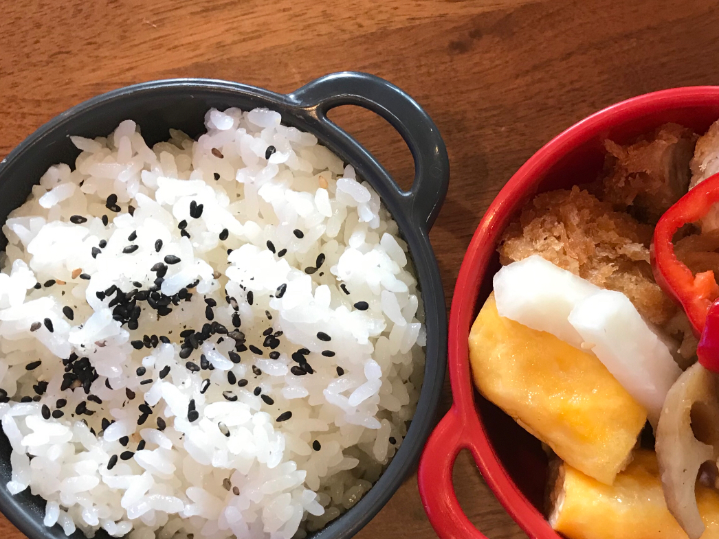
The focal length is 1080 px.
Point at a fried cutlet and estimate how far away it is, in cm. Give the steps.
Position in the image: (590, 246)
Opposite edges: (523, 210), (675, 301)
Span in the image = sqrt((675 - 523)**2 + (301 - 210)**2) = 177 px
Real span ~ 4.1 cm
Depth = focal length * real span / span in the image = 1080 * 4.1 / 177 = 25.0 cm
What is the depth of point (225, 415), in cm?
26.1
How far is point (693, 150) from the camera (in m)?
0.254
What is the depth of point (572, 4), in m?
0.284
